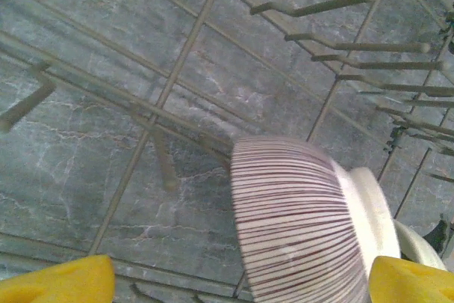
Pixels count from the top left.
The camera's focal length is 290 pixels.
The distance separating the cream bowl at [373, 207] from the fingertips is 7.1 centimetres.
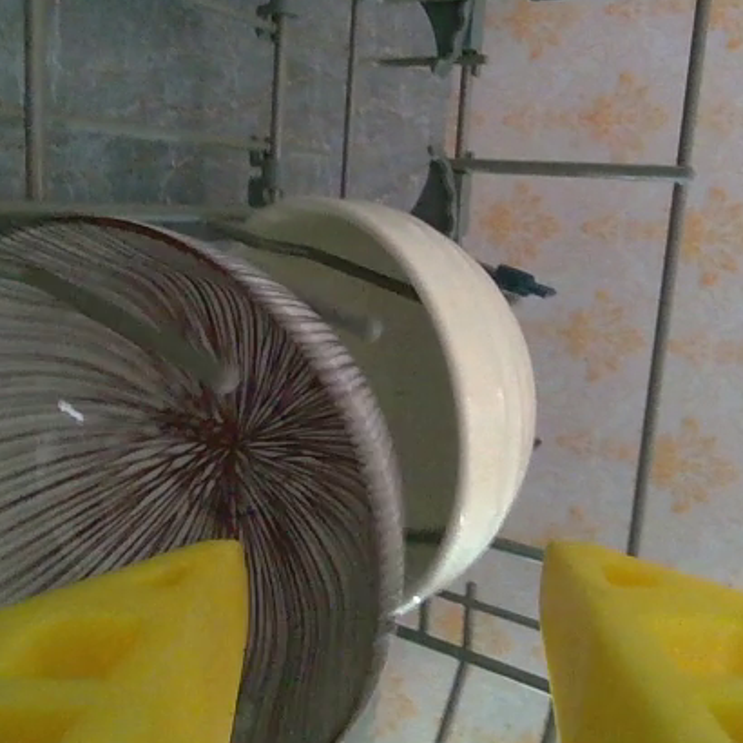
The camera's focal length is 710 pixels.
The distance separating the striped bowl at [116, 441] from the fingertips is 10.1 centimetres.
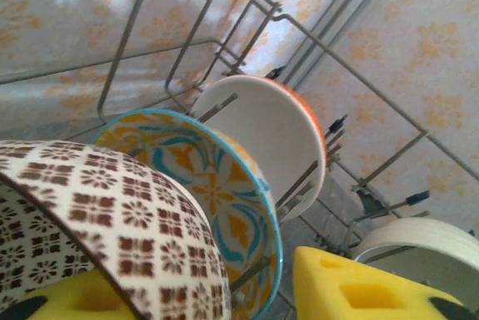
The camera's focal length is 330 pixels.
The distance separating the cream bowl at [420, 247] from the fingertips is 18.8 centimetres.
